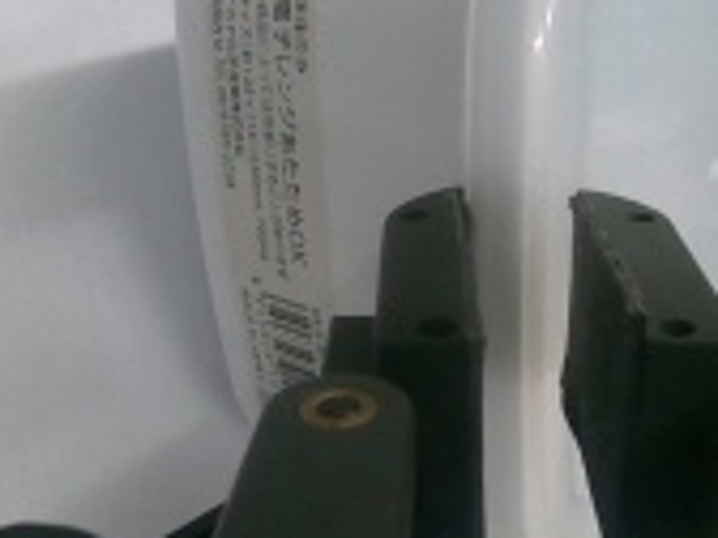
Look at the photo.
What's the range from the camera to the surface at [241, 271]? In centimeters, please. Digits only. 16.5
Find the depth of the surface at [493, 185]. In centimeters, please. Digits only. 10.9
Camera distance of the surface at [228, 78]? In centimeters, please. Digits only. 15.0
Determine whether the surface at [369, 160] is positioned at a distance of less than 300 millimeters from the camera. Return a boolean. True
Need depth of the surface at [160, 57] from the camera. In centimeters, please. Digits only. 17.7
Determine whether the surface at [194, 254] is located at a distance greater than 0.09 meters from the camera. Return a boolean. True
